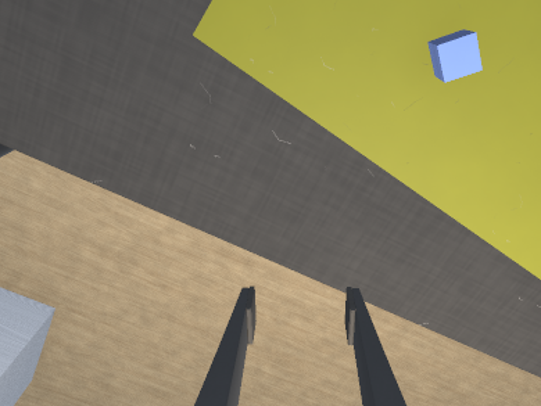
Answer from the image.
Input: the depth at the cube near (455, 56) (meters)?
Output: Approx. 0.339 meters
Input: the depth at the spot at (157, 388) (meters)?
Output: Approx. 1.916 meters
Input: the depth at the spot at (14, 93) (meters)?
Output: Approx. 0.416 meters
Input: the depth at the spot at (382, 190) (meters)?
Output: Approx. 0.429 meters
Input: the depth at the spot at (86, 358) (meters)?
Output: Approx. 1.866 meters
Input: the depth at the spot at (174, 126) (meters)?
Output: Approx. 0.418 meters
